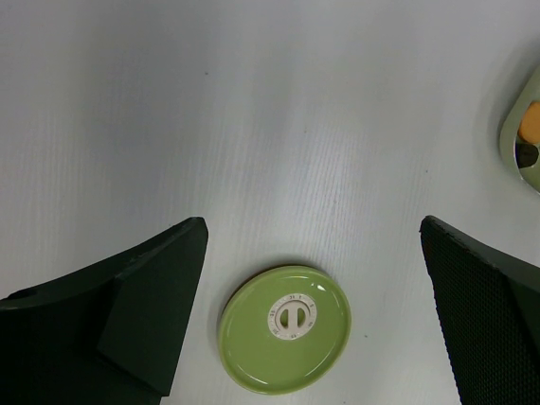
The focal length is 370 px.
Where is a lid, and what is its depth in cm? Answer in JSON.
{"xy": [285, 325], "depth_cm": 31.3}
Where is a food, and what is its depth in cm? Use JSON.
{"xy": [537, 121], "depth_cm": 36.2}
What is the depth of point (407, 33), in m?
0.311
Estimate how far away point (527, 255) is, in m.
0.401
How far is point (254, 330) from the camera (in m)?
0.305
